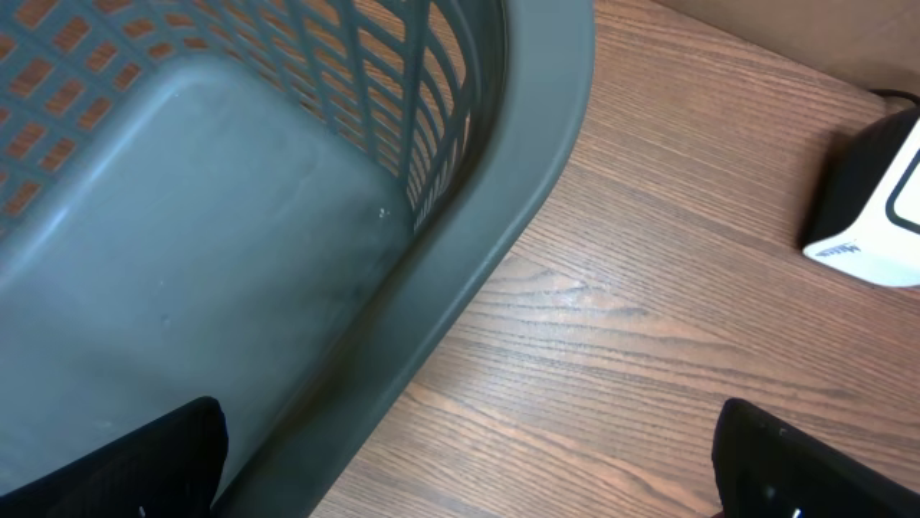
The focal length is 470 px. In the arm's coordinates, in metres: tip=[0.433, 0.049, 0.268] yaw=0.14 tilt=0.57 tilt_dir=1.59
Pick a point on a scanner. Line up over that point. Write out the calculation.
Scanner: at (877, 202)
Where the gripper would land: (433, 342)
Offset right in the image: about 0.318 m
Offset up in the image: about 0.107 m
Image right, in the arm's axes = (cos(yaw), sin(yaw)) = (cos(0.14), sin(0.14)) = (0.990, 0.140)
Image up, in the arm's axes = (-sin(yaw), cos(yaw)) = (-0.140, 0.990)
Move = offset right * image right + offset up * image up = 0.318 * (0.990, 0.140) + 0.107 * (-0.140, 0.990) = (0.300, 0.150) m
Goal = tip + move = (0.433, 0.049) + (0.300, 0.150) = (0.733, 0.199) m
Length of the move = sqrt(0.300^2 + 0.150^2) = 0.335 m
Already lined up (within 0.02 m)? 0.335 >= 0.02, so no
